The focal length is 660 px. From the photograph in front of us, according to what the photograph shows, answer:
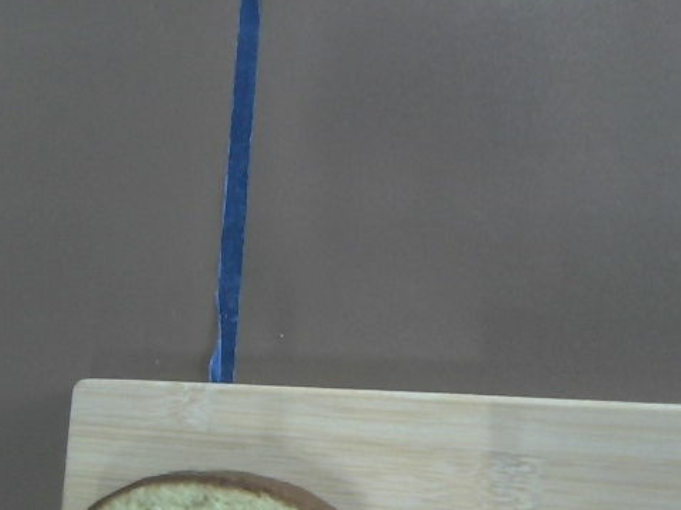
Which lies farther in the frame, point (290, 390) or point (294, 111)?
point (294, 111)

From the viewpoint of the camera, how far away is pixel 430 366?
0.238 meters

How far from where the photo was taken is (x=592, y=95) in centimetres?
24.2

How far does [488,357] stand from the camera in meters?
0.235

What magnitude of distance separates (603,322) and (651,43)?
0.337ft

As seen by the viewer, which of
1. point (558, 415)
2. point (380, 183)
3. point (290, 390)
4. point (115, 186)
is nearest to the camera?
point (558, 415)

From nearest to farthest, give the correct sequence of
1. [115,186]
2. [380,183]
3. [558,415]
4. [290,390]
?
1. [558,415]
2. [290,390]
3. [380,183]
4. [115,186]

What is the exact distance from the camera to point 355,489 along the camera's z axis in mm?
221

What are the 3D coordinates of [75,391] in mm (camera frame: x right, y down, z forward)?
(-103, 53, 251)

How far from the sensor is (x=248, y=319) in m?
0.258

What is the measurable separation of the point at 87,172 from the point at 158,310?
73 mm

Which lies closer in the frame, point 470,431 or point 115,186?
point 470,431

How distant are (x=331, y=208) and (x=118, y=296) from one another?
0.098 meters

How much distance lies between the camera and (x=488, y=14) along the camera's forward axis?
0.257m

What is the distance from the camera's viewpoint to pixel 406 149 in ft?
0.837

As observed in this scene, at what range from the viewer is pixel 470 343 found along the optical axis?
237 mm

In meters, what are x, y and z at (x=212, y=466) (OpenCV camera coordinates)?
(-0.046, 0.076, 0.233)

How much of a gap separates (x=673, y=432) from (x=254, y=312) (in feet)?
0.492

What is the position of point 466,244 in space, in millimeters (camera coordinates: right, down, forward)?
(46, -4, 244)

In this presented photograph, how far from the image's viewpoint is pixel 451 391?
235mm

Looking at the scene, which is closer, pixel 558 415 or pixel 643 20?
pixel 558 415

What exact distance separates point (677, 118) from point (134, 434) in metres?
0.227

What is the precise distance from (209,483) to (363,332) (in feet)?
0.252
